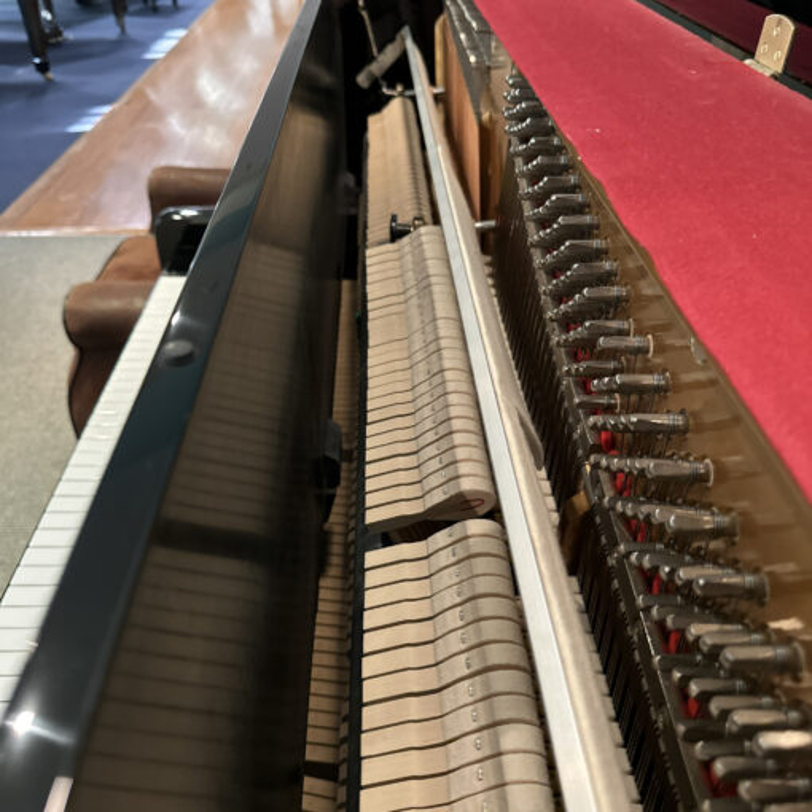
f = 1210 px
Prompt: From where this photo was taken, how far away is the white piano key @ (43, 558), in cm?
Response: 126.5 cm.

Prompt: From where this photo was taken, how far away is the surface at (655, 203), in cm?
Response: 99.0 cm.

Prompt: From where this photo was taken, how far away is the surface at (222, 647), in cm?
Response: 91.7 cm.

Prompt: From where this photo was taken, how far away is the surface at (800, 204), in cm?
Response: 94.8 cm.

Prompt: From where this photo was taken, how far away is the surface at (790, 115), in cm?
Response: 107.9 cm.

